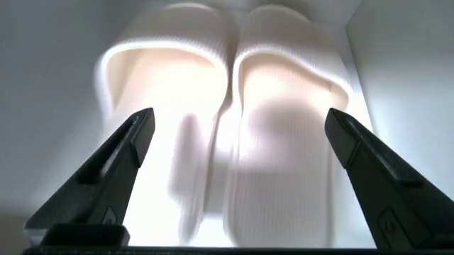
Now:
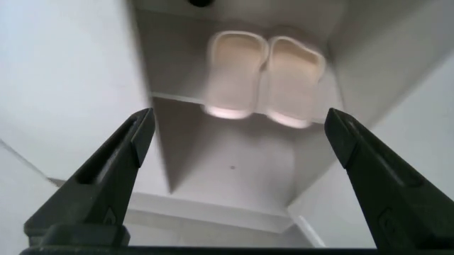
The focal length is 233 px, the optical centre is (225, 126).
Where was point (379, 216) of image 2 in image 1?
on the gripper
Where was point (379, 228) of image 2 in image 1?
on the gripper
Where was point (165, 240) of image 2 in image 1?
out of view
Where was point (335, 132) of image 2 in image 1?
on the gripper
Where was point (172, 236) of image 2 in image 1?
out of view
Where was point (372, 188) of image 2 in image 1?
on the gripper
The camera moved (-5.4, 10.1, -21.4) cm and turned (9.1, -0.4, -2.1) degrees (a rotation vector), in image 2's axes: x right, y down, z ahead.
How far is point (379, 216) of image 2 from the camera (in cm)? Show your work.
Match in image 1: it moves with the camera, so can't triangulate
Estimated depth ≈ 8.7 cm
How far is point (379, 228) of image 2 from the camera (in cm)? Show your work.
Match in image 1: it moves with the camera, so can't triangulate
Estimated depth ≈ 8.6 cm
